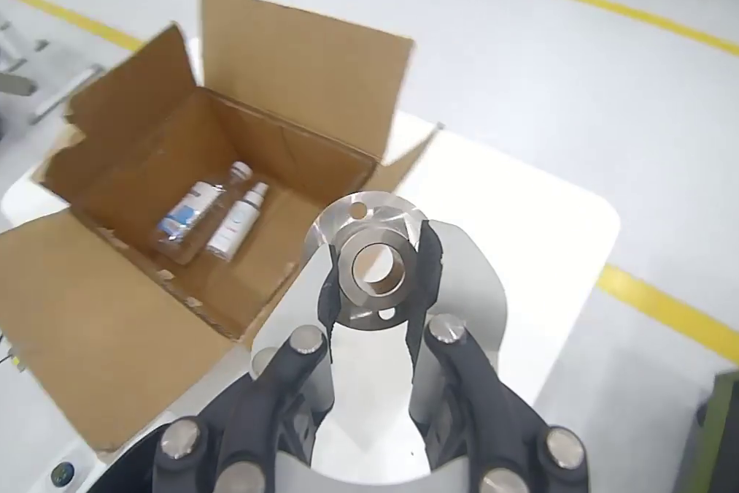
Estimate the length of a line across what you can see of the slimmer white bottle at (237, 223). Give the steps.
Actual span ≈ 13.7 cm
Edges: (216, 255), (264, 183)
Span in the image = sqrt((264 - 216)^2 + (255 - 183)^2) = 87 px
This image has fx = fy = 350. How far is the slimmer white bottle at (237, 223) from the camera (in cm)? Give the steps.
Depth = focal length * actual span / span in the image = 350 * 13.7 / 87 = 55.1 cm
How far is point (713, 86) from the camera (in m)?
1.43
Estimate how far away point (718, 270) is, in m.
1.07
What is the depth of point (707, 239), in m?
1.12
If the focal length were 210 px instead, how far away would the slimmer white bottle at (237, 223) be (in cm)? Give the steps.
Depth = focal length * actual span / span in the image = 210 * 13.7 / 87 = 33.1 cm
